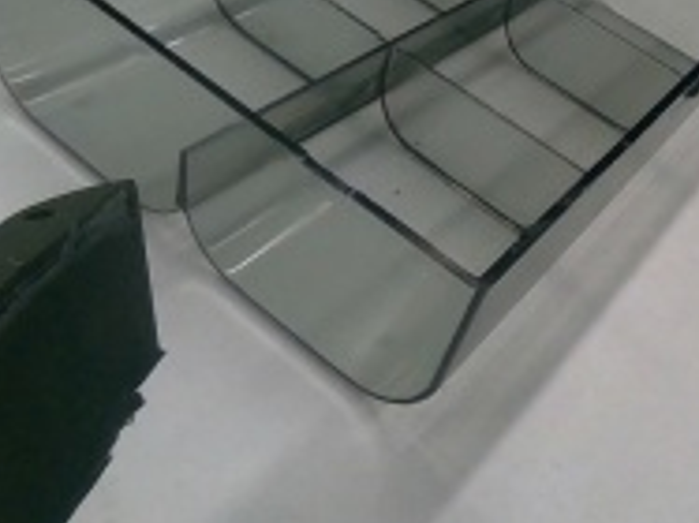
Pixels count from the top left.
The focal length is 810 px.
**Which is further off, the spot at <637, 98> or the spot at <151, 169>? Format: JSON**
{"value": "spot at <637, 98>"}

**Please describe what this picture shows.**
A transparent, grey-tinted plastic tray divided into compartments rests on a pale surface, with a dark, rough-edged gripper finger visible at the left.

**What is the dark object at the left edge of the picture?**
It appears to be a finger of the gripper.

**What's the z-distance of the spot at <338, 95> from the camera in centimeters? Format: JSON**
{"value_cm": 18.1}

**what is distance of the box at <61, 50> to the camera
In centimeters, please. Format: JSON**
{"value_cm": 15.9}

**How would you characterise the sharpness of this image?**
Somewhat blurry and low in resolution.

